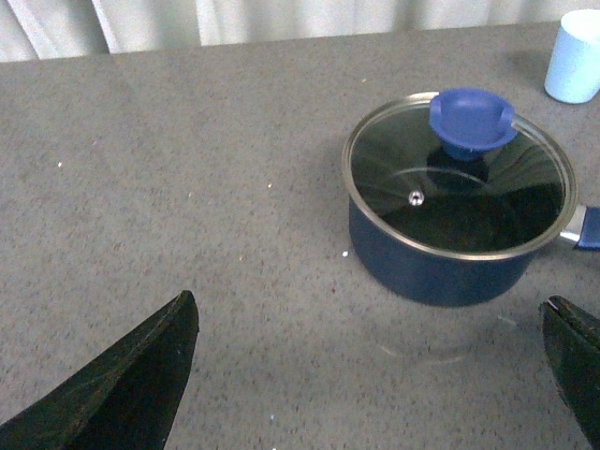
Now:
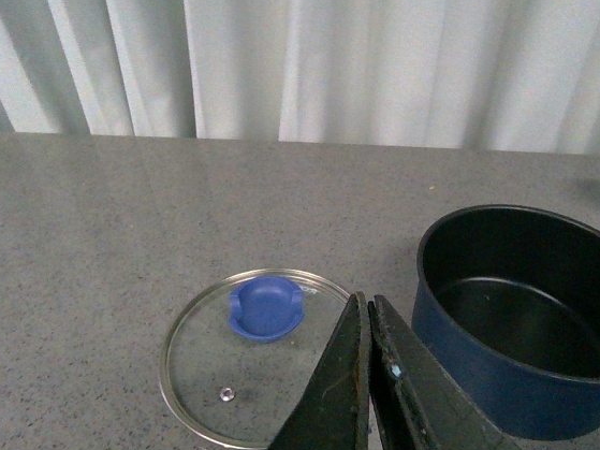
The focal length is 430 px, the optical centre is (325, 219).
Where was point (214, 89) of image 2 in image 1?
out of view
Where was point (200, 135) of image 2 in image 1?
[113, 50]
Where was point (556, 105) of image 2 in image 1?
out of view
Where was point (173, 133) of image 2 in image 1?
[82, 51]
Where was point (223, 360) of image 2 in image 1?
[178, 283]
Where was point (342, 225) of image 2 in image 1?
[277, 132]
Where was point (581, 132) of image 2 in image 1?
[511, 0]
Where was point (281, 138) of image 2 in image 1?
[203, 42]
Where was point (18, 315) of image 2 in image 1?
out of view
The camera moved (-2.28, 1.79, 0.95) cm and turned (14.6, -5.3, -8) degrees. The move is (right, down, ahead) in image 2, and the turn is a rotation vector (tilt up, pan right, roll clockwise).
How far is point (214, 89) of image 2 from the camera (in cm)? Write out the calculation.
Match in image 1: out of view, so can't triangulate
Estimated depth ≈ 61.7 cm
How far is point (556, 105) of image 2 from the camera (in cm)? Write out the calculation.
Match in image 1: out of view, so can't triangulate
Estimated depth ≈ 60.2 cm
